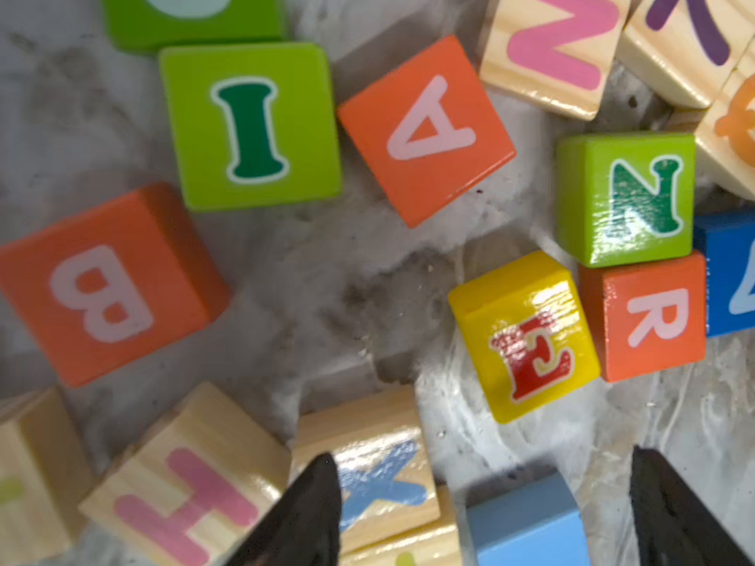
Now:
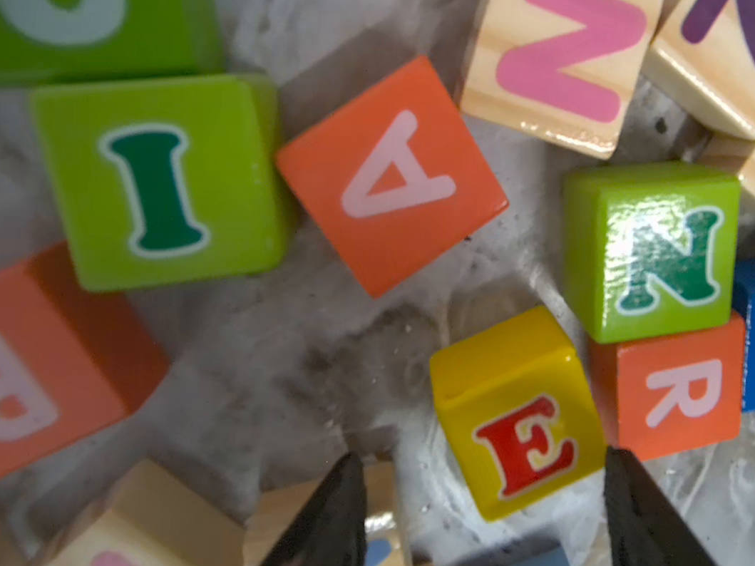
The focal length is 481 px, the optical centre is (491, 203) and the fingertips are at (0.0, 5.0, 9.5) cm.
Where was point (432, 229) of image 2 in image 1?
[457, 171]
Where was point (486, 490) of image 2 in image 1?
[499, 394]
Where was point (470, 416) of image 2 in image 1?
[486, 327]
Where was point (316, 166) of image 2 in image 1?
[368, 118]
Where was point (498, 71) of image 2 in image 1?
[508, 47]
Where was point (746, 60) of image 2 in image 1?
[696, 44]
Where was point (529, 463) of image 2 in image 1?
[534, 370]
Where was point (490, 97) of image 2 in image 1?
[502, 68]
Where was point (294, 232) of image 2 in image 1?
[344, 178]
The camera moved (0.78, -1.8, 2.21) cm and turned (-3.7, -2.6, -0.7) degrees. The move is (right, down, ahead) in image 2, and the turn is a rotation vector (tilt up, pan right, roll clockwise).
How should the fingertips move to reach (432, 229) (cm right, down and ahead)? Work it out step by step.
Match in image 1: (457, 171)
Lens distortion: small
Corrected for the turn = (457, 171) rotated by (3.7, 2.6, 0.7) degrees = (479, 139)
Parallax in y = 139 − 229 = -90 px
Pixels from centre = 139 − 203 = -64 px
Depth = (focal length × move down − pixels from centre × move ahead) / parallax = (481 × (-1.8) − (-64) × 2.21) / (-90) = (-865.8 − (-141.44)) / (-90) = -724.36 / (-90) = 8.0 cm
Right of the camera = (x − centre x) × depth / focal length = (432 − 491) × 8.0 / 481 = -1.0 cm
Down from the camera = (y − centre y) × depth / focal length = (229 − 203) × 8.0 / 481 = 0.4 cm
Offset = (right, down, depth) − fingertips = (-1.0, 0.4, 8.0) − (0.0, 5.0, 9.5) = (-1.0, -4.6, -1.5) cm
Between the fingers? no
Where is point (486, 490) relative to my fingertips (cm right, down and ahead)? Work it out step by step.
Match in image 1: (499, 394)
Lens distortion: small
Corrected for the turn = (499, 394) rotated by (3.7, 2.6, 0.7) degrees = (518, 359)
Parallax in y = 359 − 490 = -131 px
Pixels from centre = 359 − 203 = 156 px
Depth = (focal length × move down − pixels from centre × move ahead) / parallax = (481 × (-1.8) − 156 × 2.21) / (-131) = (-865.8 − 344.76) / (-131) = -1210.56 / (-131) = 9.2 cm
Right of the camera ≈ -0.1 cm
Down from the camera ≈ 5.2 cm
Offset = (right, down, depth) − fingertips = (-0.1, 5.2, 9.2) − (0.0, 5.0, 9.5) = (-0.1, 0.2, -0.3) cm
Between the fingers? yes
